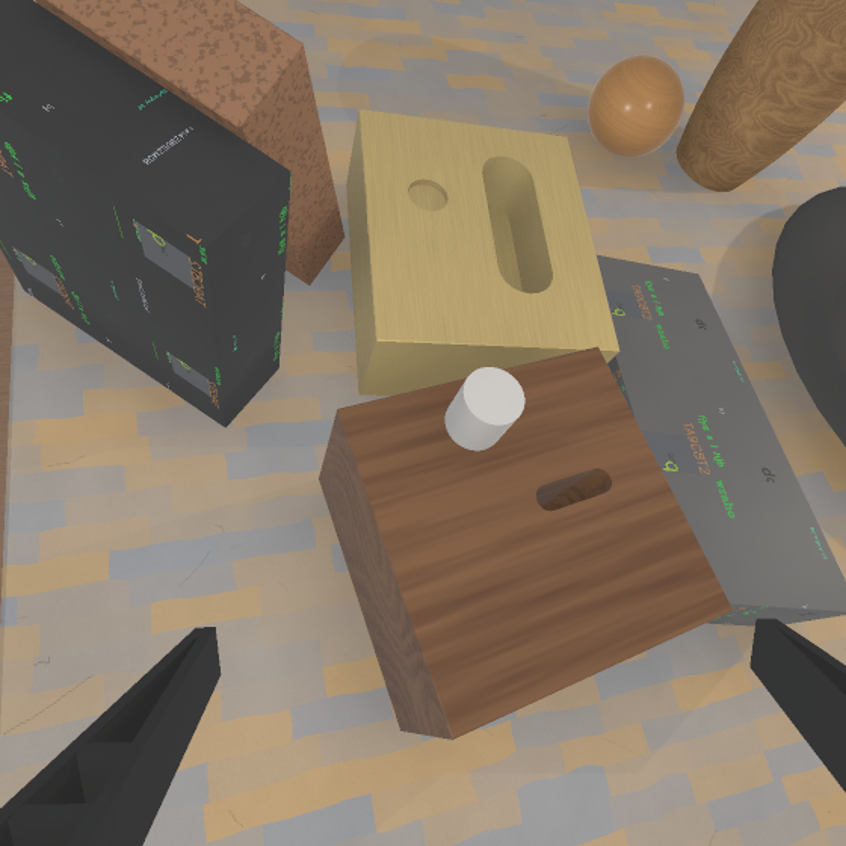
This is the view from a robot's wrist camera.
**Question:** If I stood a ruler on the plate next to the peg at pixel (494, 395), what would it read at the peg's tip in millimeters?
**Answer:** 22 mm.

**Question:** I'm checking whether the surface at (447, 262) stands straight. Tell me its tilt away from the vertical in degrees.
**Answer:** 90°.

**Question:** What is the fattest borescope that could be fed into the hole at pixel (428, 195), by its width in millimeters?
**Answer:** 19 mm.

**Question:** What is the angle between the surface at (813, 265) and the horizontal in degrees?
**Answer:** 19°.

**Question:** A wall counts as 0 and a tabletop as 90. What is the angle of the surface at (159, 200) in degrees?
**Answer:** 90°.

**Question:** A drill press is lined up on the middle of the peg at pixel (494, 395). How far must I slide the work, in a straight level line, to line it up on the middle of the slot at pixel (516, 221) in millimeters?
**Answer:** 123 mm.

